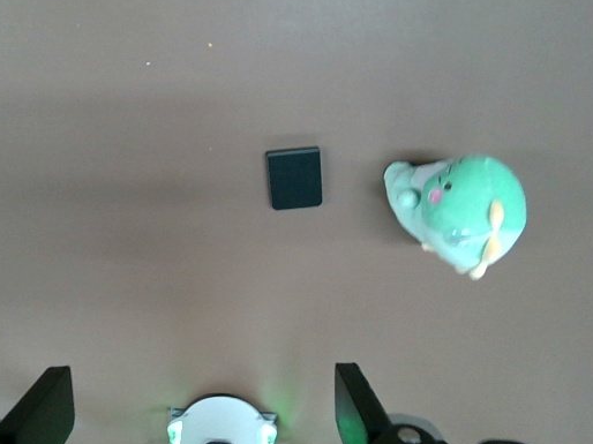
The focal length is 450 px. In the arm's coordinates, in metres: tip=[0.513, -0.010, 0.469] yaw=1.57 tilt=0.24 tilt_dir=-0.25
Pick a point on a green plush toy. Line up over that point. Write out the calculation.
Green plush toy: at (459, 205)
Going straight down, the gripper lands at: (242, 136)
Offset right in the image ≈ 0.228 m
Offset up in the image ≈ -0.042 m
Image right, in the arm's axes = (cos(yaw), sin(yaw)) = (cos(1.57), sin(1.57)) = (0.001, 1.000)
Image up, in the arm's axes = (-sin(yaw), cos(yaw)) = (-1.000, 0.001)
Move = offset right * image right + offset up * image up = 0.228 * (0.001, 1.000) + (-0.042) * (-1.000, 0.001) = (0.042, 0.228) m
New position = tip + move = (0.513, -0.010) + (0.042, 0.228) = (0.555, 0.218) m
Distance to move = sqrt(0.042^2 + 0.228^2) = 0.232 m
Lined up already (within 0.02 m)? 0.232 >= 0.02, so no
